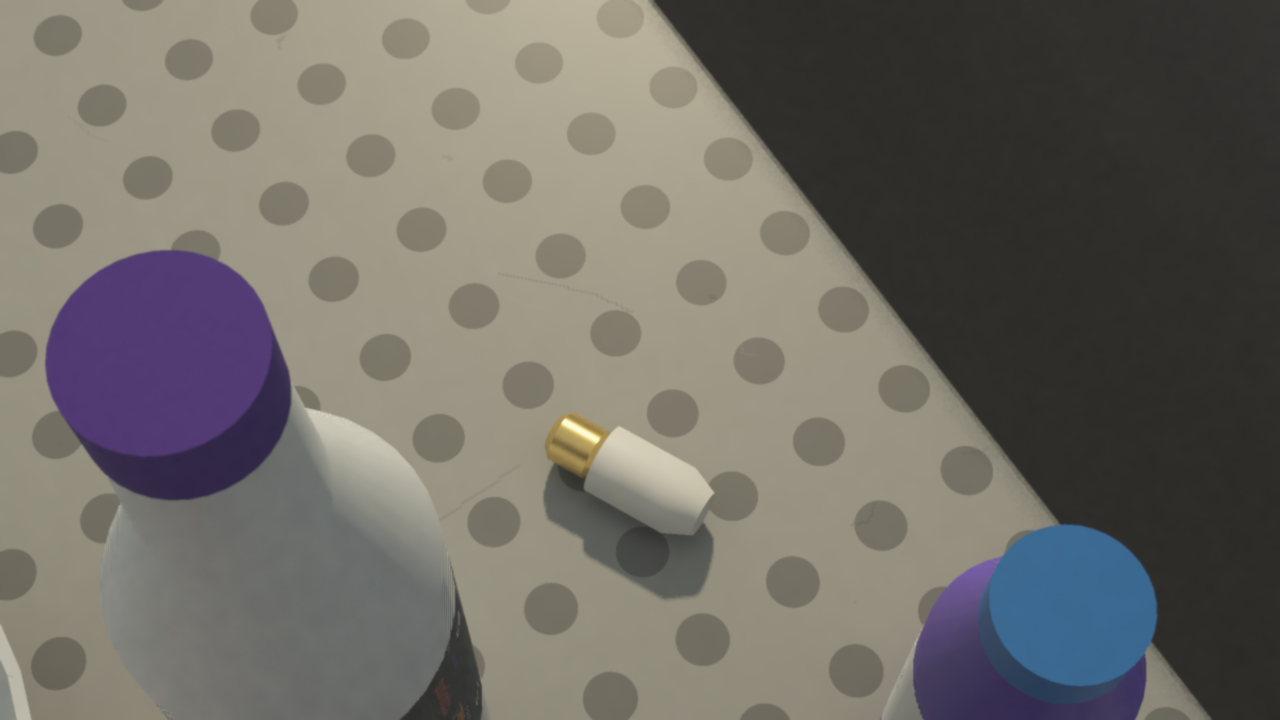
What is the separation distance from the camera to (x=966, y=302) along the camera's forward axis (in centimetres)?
77.1

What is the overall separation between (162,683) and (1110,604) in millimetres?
166

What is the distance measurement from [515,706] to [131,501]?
211 millimetres

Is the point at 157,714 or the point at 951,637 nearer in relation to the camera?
the point at 951,637

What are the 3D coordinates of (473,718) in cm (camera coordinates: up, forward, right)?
(-7.6, 42.8, -3.5)

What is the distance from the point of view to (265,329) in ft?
0.89

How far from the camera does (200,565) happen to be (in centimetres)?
30.3

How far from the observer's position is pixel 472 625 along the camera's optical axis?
49.2cm

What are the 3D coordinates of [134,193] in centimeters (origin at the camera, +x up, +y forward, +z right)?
(4.4, 53.9, -13.5)

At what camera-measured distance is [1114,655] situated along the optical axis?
359mm

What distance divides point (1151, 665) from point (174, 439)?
298 mm

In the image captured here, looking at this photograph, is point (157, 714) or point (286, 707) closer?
point (286, 707)

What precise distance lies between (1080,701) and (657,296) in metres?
0.19

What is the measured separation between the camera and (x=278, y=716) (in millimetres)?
338

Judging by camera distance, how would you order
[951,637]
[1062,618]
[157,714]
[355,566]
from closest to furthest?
1. [355,566]
2. [1062,618]
3. [951,637]
4. [157,714]

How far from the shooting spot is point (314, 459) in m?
0.30

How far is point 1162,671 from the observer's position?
19.22 inches

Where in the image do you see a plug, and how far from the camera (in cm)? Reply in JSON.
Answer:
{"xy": [631, 474], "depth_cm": 48.9}
